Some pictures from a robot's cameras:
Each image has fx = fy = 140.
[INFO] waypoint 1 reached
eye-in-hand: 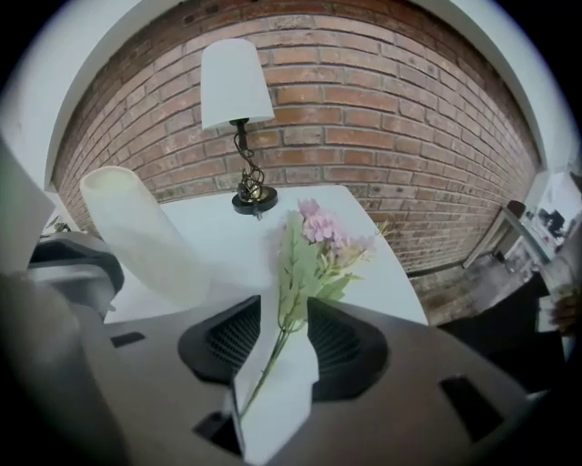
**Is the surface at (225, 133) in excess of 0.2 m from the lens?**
Yes.

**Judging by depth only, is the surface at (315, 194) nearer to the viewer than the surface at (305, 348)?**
No.

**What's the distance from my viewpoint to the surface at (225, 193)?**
0.463 m.

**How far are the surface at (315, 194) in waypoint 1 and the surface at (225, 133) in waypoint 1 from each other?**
0.322 m.

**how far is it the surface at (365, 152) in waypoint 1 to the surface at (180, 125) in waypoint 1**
0.583 m.

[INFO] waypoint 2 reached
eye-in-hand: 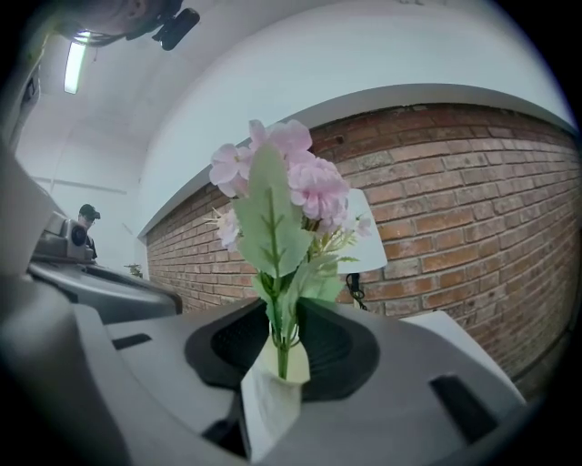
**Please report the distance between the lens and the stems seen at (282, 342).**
0.099 m.

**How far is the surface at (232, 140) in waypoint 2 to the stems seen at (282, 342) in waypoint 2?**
0.597 m.

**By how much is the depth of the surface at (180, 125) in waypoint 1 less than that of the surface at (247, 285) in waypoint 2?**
0.272 m.

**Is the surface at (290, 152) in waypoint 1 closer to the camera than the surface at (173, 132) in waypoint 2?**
Yes.

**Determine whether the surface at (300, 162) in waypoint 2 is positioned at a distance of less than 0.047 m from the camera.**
No.

